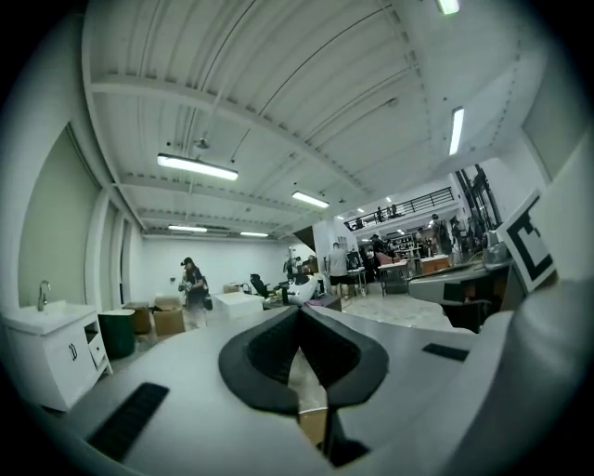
Is the spot at pixel 375,285 more distant from the camera than 8 m? Return a boolean.

False

What depth would a depth sensor at the camera report for the spot at pixel 326,145?

~2.00 m.

Range to the spot at pixel 294,139?

~1.73 m.

Is it the spot at pixel 292,170 or the spot at pixel 335,204 that's closer to the camera?

The spot at pixel 292,170.

Measure the spot at pixel 294,139 to the spot at pixel 326,145, straight line.

~0.58 m.

Can you measure the spot at pixel 219,195 to the spot at pixel 292,170?

~1.63 m.

the depth at the spot at pixel 219,195?

~2.70 m.

